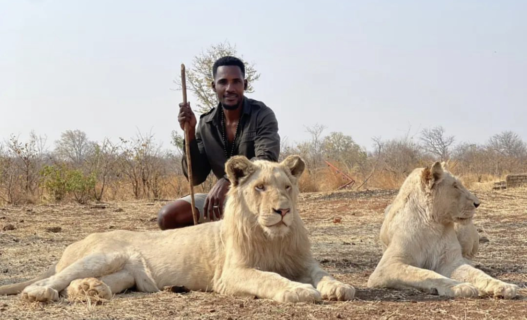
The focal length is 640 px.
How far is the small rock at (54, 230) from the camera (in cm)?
1035.9
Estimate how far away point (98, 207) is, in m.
14.539
